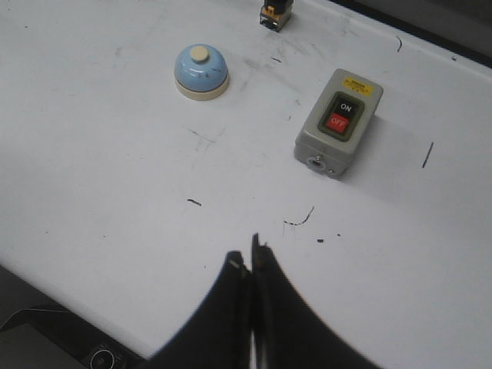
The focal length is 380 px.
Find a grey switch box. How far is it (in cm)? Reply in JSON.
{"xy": [330, 134], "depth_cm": 36.1}
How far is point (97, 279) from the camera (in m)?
0.340
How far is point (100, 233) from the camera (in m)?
0.359
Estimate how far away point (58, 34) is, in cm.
46.5
